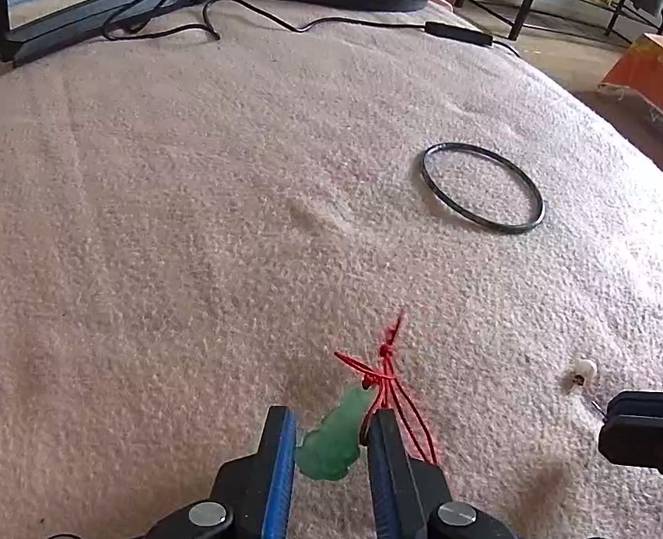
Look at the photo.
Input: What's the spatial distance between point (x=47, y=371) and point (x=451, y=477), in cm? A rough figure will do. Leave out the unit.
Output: 13
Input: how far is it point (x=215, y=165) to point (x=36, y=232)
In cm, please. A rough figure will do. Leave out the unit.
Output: 9
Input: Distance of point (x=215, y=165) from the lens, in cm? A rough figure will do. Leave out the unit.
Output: 21
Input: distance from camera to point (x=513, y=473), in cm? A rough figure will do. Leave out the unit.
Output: 14
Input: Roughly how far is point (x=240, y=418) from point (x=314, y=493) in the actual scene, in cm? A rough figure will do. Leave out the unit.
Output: 3
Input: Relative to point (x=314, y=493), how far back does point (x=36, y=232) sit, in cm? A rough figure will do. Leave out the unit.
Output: 4
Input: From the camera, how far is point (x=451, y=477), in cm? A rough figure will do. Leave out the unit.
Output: 13
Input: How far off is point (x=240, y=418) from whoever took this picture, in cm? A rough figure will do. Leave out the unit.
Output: 14
